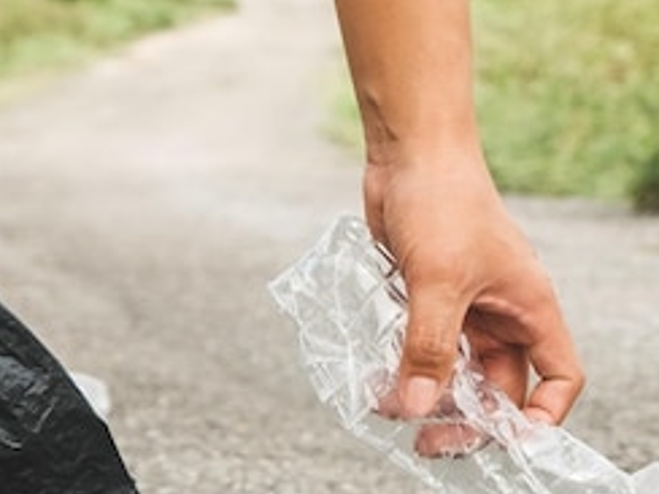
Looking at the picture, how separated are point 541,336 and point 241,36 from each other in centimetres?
2215

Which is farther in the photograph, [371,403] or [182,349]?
[182,349]

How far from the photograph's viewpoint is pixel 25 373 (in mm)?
1271

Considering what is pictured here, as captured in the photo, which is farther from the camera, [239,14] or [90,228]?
[239,14]

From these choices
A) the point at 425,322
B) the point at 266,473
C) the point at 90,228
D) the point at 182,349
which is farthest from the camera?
the point at 90,228

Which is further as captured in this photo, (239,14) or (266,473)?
(239,14)

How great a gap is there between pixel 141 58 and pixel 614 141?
11567 mm

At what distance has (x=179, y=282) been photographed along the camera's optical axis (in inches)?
253

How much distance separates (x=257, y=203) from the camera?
925cm

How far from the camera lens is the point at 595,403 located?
4.04m

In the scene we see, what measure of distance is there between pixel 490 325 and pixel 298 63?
18723 millimetres

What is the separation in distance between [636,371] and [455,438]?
126 inches

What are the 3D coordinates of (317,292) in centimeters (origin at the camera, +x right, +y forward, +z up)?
(-1, 148, -4)

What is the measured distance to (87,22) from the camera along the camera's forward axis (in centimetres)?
2390

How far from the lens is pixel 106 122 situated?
15.2m

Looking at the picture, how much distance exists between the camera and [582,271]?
6564mm

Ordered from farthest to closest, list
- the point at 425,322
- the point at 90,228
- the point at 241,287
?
the point at 90,228
the point at 241,287
the point at 425,322

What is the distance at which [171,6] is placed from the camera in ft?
84.9

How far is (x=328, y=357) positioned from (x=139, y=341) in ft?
12.4

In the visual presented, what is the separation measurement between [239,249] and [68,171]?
14.0 feet

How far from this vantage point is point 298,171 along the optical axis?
11381 mm

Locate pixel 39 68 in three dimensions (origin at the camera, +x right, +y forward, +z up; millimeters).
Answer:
(-3075, 20474, 1889)

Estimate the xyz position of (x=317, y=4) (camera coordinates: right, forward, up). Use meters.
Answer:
(-0.17, 26.83, 3.38)
